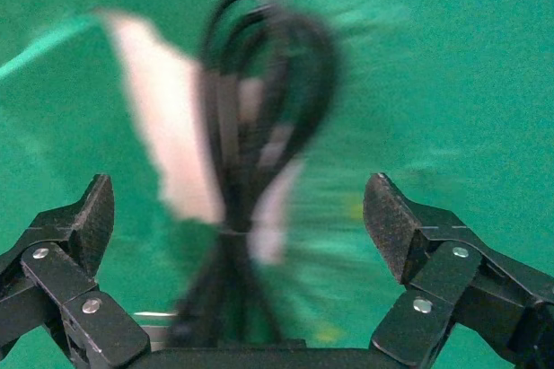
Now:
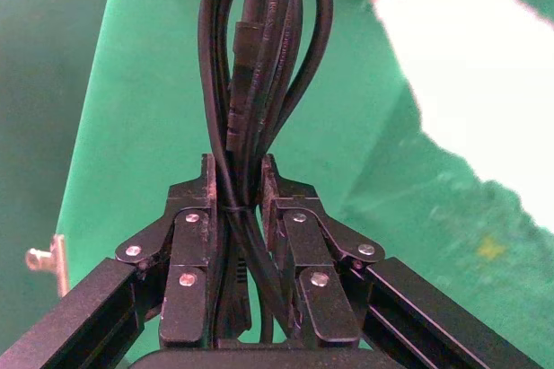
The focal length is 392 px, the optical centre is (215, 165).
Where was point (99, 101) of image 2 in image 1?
out of view
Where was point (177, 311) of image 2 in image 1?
on the gripper
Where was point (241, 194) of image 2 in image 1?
moved
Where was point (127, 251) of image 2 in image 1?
on the gripper
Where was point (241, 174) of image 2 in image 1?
moved
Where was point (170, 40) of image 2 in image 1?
out of view
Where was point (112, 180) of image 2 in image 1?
out of view
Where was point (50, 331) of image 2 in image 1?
on the gripper
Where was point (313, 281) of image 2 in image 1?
on the gripper
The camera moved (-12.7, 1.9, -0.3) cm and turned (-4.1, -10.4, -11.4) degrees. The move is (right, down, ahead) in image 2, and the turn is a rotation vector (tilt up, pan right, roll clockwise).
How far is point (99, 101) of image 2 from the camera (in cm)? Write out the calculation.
Match in image 1: out of view, so can't triangulate
Depth by eye ≈ 37.8 cm
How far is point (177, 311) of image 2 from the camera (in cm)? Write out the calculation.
Match in image 1: it moves with the camera, so can't triangulate
Depth by eye ≈ 8.4 cm
